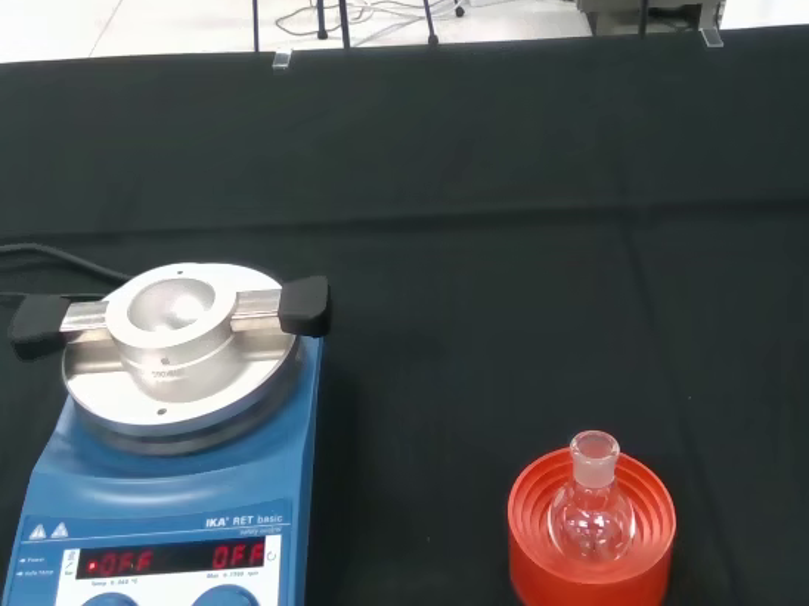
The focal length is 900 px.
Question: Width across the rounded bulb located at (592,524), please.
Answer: roughly 4.2 centimeters

